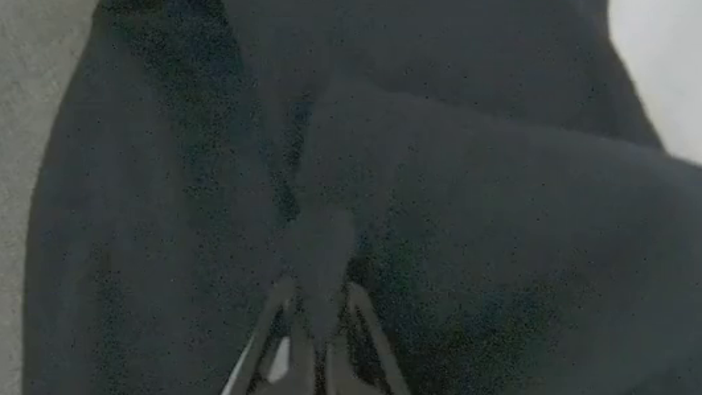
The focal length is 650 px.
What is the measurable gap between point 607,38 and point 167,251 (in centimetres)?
10.8

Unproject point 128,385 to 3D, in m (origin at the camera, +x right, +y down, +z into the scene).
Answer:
(-0.051, 0.043, 0.143)

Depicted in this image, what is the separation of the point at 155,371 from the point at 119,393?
10 millimetres

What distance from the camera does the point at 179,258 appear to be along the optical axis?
0.152 m

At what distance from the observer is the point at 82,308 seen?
0.154 m

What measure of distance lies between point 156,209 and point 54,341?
0.136 feet

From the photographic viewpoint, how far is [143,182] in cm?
16.1

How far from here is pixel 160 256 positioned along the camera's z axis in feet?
0.504

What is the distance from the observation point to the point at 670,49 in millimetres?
136

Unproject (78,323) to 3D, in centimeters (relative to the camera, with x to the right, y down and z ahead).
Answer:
(-6.6, 3.1, 15.3)

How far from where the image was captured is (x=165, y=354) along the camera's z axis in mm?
143

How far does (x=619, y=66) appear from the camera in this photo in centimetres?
13.7

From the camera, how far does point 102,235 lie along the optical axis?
0.159m

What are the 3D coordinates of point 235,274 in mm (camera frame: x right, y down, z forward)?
(-26, 18, 148)

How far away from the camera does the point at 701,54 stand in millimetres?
135

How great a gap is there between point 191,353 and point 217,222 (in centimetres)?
3.1
